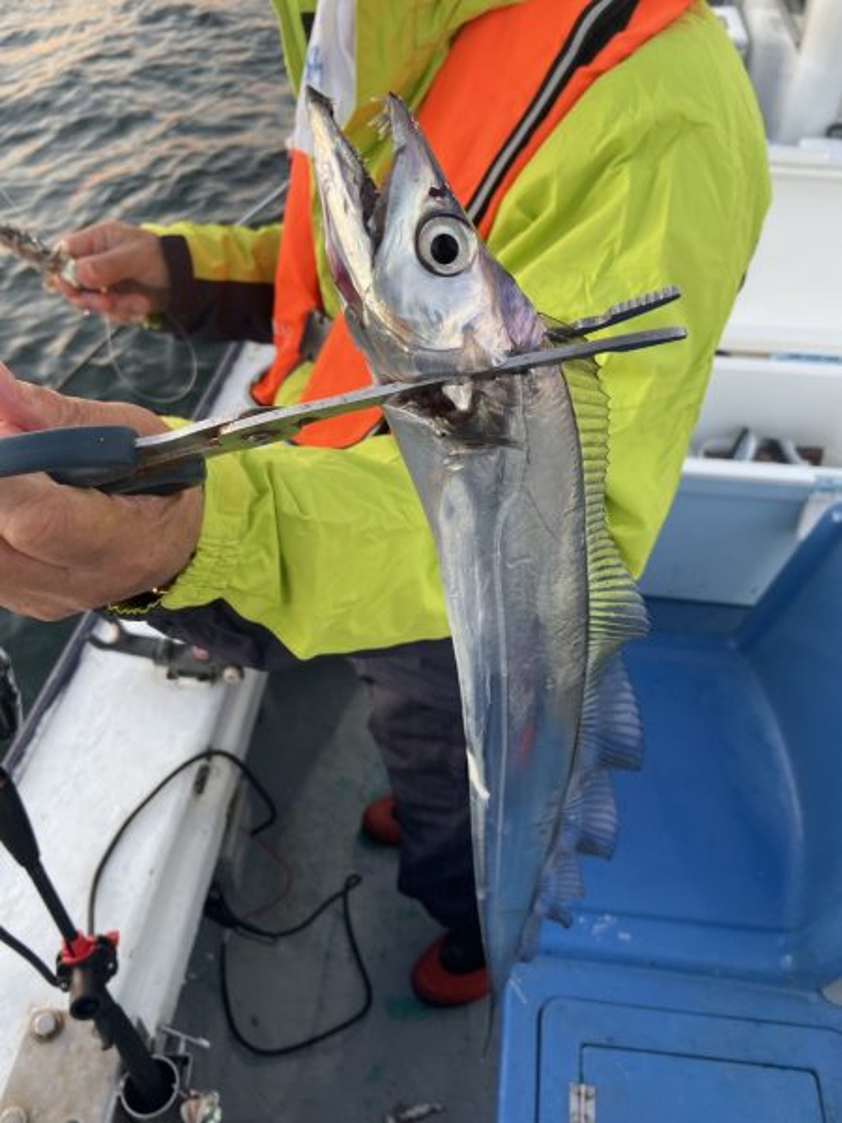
- Who's closer to the camera, the gray pants or the point at (79, 455)?
(1) the point at (79, 455) (2) the gray pants
- 1
- What distance separates the point at (442, 676) from the gray pants near (427, 772)?
(1) 0.22 m (2) 0.14 m (3) 0.09 m
- 1
- Find out if the point at (442, 676) is farther than 3 m from the camera
(1) No (2) Yes
- 1
